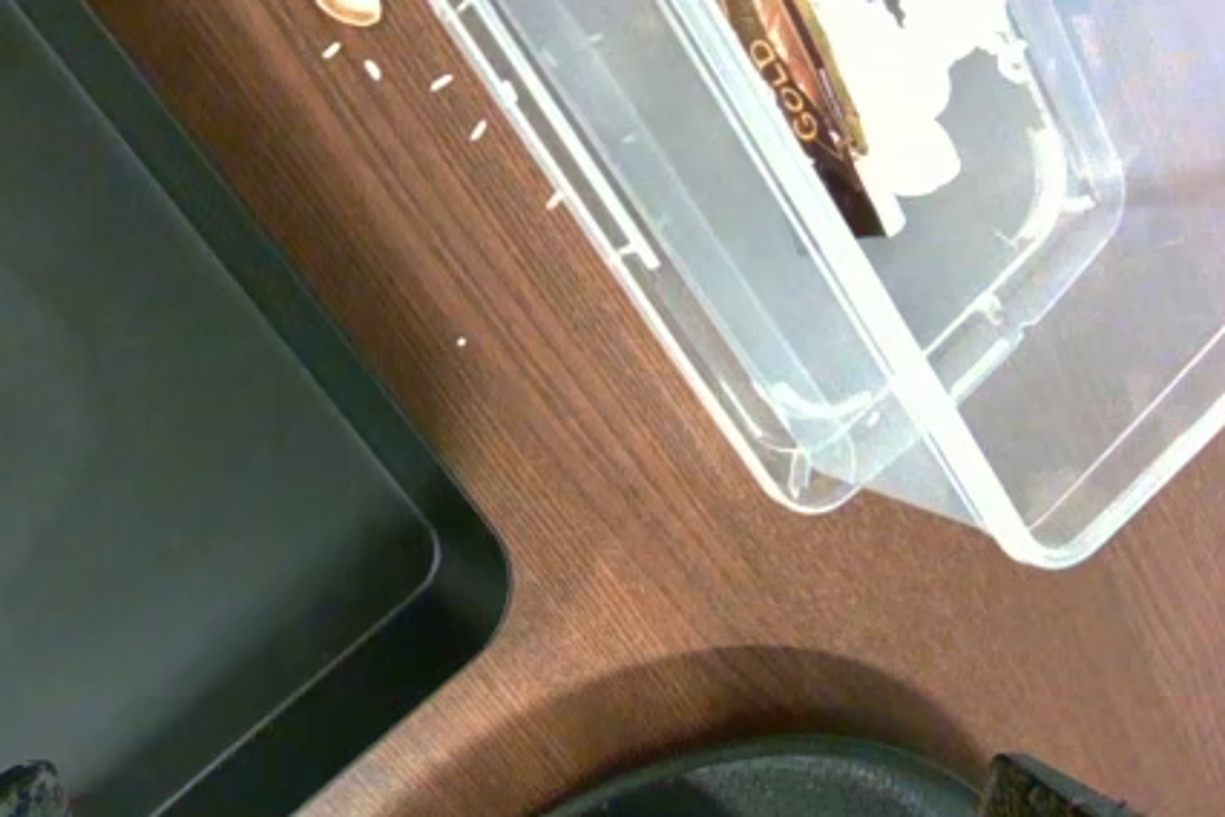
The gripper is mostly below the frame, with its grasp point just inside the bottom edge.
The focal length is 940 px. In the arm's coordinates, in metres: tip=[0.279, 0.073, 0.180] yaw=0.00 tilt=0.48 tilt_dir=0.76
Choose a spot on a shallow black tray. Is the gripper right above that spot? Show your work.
Shallow black tray: pixel (41, 516)
Where the gripper would land: (298, 512)
Error right in the picture ≈ -0.068 m
Error up in the picture ≈ 0.002 m
Picture right, in the arm's axes = (cos(yaw), sin(yaw)) = (cos(0.00), sin(0.00)) = (1.000, 0.000)
Picture up, in the arm's axes = (-sin(yaw), cos(yaw)) = (0.000, 1.000)
Move = error right × picture right + error up × picture up = -0.068 × (1.000, 0.000) + 0.002 × (0.000, 1.000) = (-0.068, 0.002) m
Goal = tip + move = (0.279, 0.073) + (-0.068, 0.002) = (0.211, 0.075) m
Length of the move = √((-0.068)² + 0.002²) = 0.068 m
Lined up (within 0.02 m)? 0.068 ≥ 0.02, so no
